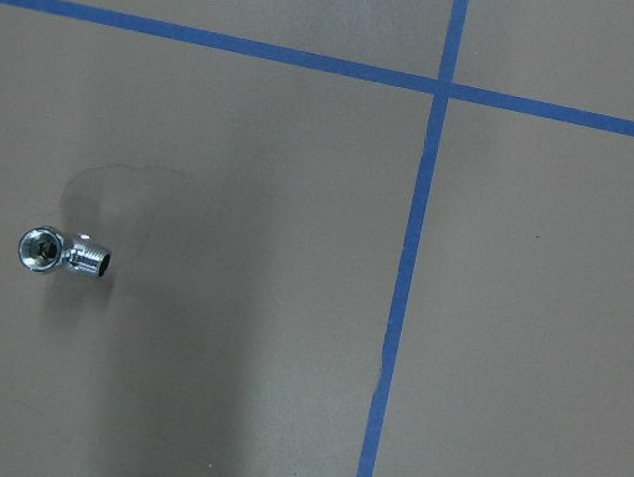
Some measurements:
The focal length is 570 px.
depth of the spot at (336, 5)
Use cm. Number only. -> 37.5
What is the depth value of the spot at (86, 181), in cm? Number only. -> 37.2
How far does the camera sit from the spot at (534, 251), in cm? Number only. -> 37.9
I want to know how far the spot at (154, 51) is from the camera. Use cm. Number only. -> 37.2
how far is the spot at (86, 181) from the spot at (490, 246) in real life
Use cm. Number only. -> 26.8
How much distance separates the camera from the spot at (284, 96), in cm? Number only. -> 37.5
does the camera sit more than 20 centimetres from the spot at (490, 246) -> Yes.
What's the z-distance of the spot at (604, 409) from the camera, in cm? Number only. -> 38.2
